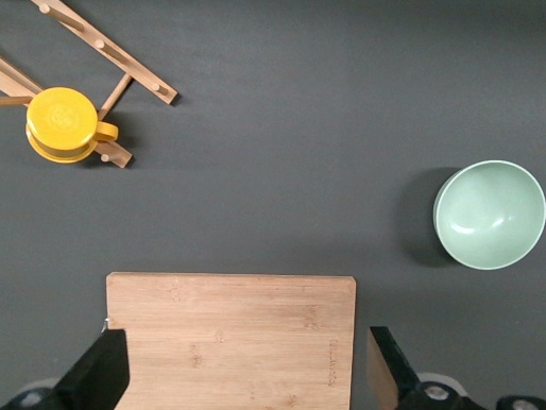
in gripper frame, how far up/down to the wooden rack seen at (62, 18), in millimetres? In the tool frame, the vertical correction needed to align with the wooden rack seen at (62, 18) is 226 mm up.
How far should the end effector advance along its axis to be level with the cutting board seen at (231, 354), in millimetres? 380 mm.
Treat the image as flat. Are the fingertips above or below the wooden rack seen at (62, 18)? The fingertips appear below the wooden rack seen at (62, 18) in the image.
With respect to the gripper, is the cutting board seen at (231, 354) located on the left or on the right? Left, that's it.
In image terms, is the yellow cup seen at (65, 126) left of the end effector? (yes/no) yes
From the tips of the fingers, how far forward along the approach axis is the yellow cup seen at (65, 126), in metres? Looks like 0.274 m.
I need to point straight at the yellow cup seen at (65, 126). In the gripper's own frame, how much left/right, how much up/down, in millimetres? Aligning the claw with the yellow cup seen at (65, 126) in the gripper's own frame takes 209 mm to the left and 114 mm up.
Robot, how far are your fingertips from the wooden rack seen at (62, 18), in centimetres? I estimate 41.7 cm.
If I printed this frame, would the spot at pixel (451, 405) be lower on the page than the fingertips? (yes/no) Yes.
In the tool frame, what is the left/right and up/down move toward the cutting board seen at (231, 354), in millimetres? It's 51 mm to the left and 183 mm down.
